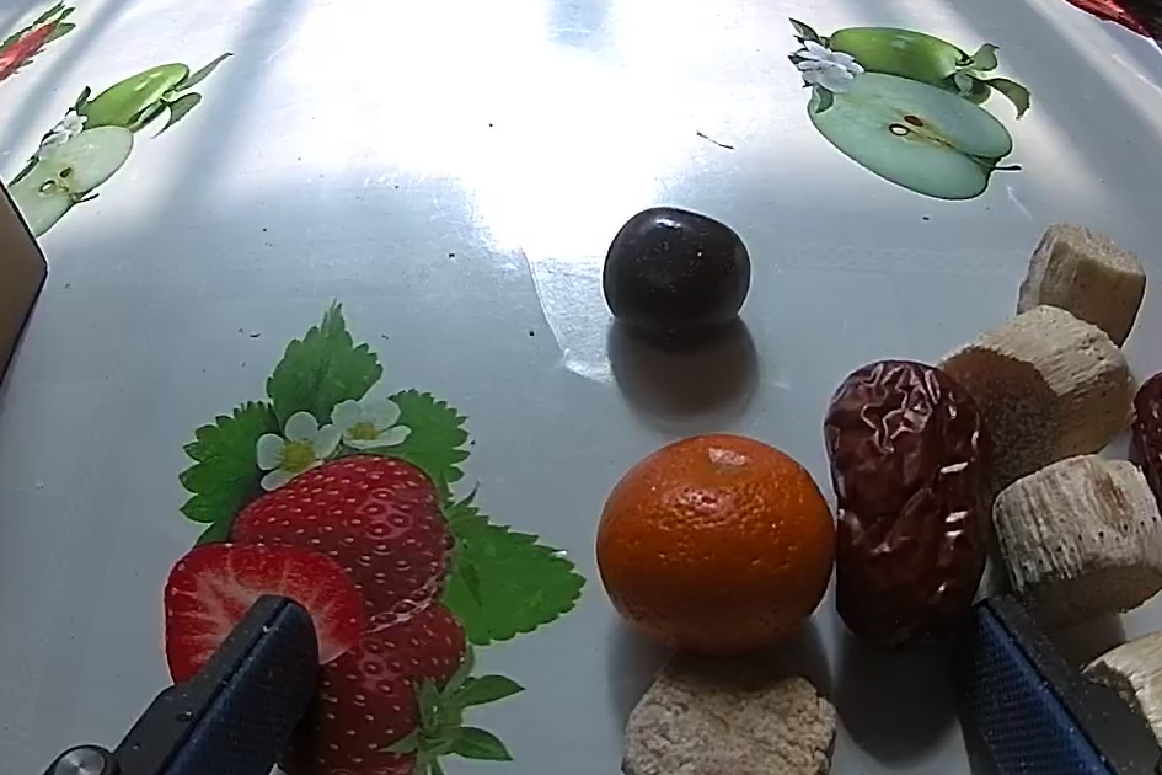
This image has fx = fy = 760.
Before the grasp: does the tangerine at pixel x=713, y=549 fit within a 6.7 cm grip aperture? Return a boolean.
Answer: True
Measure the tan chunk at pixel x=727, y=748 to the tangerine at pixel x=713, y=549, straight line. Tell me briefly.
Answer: About 2.6 cm, straight-line.
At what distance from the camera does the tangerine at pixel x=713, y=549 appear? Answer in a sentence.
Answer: That's 9.2 cm.
